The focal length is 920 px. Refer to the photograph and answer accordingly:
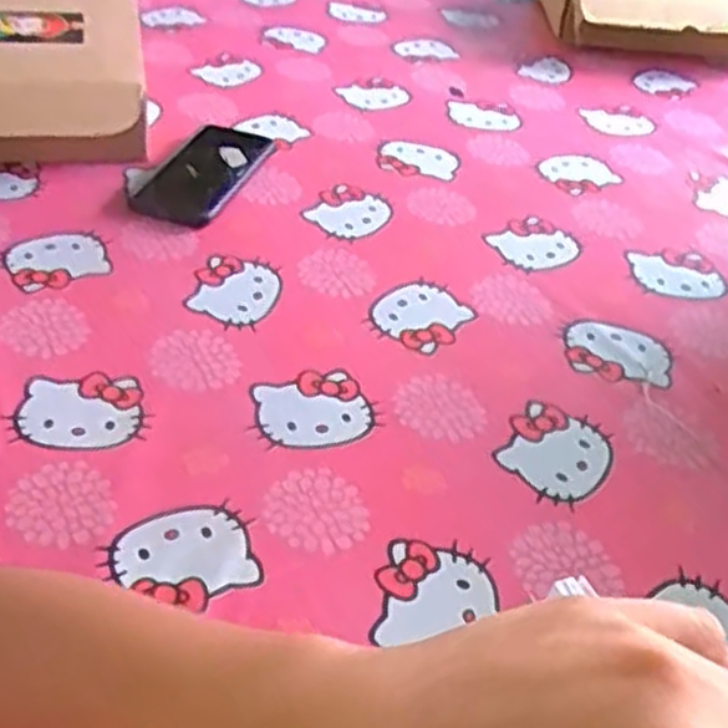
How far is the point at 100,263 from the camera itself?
744 mm

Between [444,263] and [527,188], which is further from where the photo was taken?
[527,188]

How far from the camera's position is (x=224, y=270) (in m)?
0.74

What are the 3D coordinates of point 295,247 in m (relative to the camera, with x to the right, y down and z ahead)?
(-0.058, -0.099, 0.781)

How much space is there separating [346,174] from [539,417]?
0.35 metres

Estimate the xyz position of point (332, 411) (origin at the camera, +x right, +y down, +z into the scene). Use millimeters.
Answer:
(-22, 32, 630)

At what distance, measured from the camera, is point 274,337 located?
26.82 inches

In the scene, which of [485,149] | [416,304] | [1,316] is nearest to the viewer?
[1,316]

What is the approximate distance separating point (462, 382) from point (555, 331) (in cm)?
10.6

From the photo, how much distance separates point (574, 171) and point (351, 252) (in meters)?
0.29

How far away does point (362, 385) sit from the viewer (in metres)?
0.65

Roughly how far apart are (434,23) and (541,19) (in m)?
0.16

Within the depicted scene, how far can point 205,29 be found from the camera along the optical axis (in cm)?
110.0

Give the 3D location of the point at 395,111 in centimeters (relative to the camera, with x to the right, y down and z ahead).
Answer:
(3.3, -27.5, 101.3)

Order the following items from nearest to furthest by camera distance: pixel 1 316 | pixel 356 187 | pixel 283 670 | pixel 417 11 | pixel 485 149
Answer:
1. pixel 283 670
2. pixel 1 316
3. pixel 356 187
4. pixel 485 149
5. pixel 417 11

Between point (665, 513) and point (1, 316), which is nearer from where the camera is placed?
point (665, 513)

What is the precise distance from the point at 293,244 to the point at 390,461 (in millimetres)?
261

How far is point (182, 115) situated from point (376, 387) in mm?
471

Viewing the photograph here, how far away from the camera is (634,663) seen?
16.8 cm

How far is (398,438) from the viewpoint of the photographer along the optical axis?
61.6 cm

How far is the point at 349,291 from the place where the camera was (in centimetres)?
73.6

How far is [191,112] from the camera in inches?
39.13

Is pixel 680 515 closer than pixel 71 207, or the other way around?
pixel 680 515
